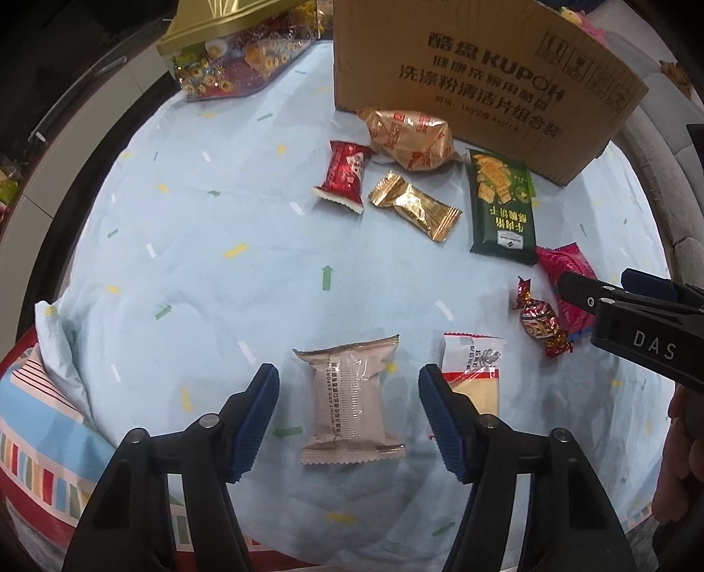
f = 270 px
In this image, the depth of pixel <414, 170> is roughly 0.172 metres.
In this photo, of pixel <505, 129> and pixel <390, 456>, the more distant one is pixel <505, 129>.
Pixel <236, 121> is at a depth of 0.200 metres.
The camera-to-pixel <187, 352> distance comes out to 0.143 metres.
